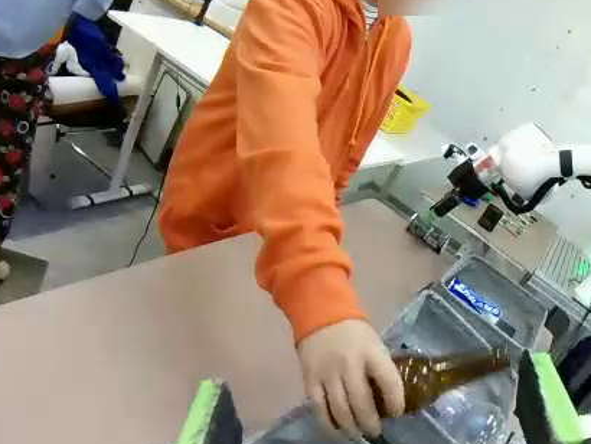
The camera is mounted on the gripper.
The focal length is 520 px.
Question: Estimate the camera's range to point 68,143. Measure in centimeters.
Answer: 264.4 centimeters.

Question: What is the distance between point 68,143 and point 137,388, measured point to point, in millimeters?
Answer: 2420 millimeters.

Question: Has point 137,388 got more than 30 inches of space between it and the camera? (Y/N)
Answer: N.

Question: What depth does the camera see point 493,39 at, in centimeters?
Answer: 311.5 centimeters.

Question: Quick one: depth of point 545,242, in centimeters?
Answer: 231.4 centimeters.

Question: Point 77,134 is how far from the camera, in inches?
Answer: 109.1 inches.

